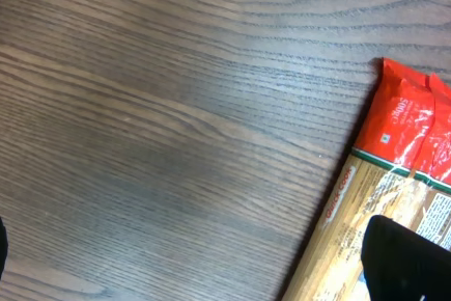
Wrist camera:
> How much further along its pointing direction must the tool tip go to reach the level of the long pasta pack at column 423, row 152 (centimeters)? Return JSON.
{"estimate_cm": 11.4}
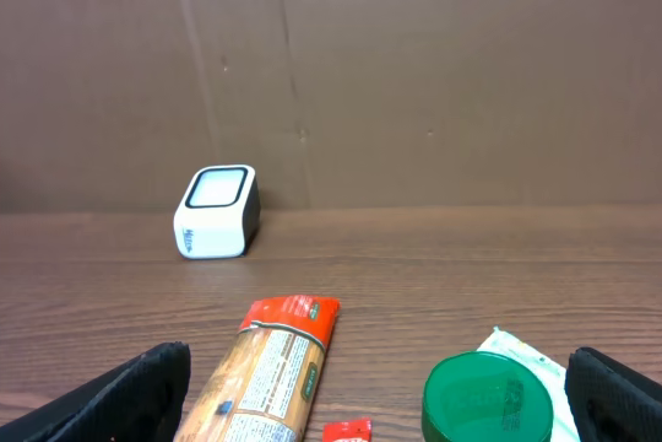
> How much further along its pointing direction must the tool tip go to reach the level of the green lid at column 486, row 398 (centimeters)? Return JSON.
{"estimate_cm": 7.1}
